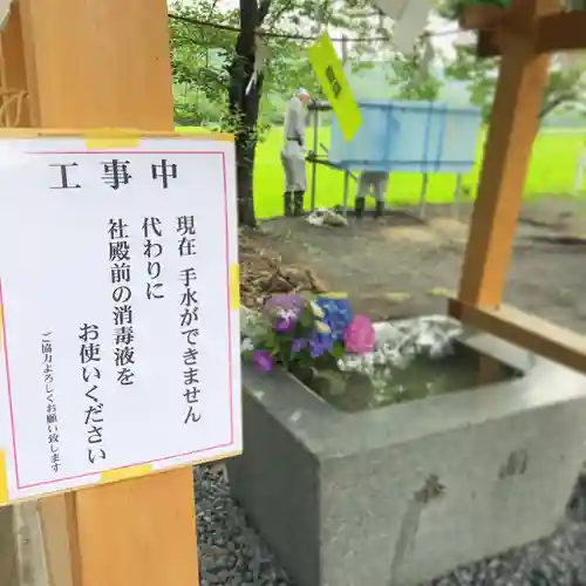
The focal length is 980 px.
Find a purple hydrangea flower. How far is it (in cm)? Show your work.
Position in the image: (284, 312)
Edges: (271, 322), (299, 297)
Apparent size = √((299 - 271)² + (322 - 297)²) = 38 px
True size ≈ 12.6 cm
Distance from the camera = focal length · true size / apparent size = 980 · 12.6 / 38 = 324.9 cm
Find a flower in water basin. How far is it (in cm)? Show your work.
Position in the image: (335, 314)
Edges: (329, 297), (342, 339)
Apparent size = √((342 - 329)² + (339 - 297)²) = 44 px
True size ≈ 15.0 cm
Distance from the camera = focal length · true size / apparent size = 980 · 15.0 / 44 = 334.1 cm
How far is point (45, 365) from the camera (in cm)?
195.4
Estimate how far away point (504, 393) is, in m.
3.084
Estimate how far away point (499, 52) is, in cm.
353.5
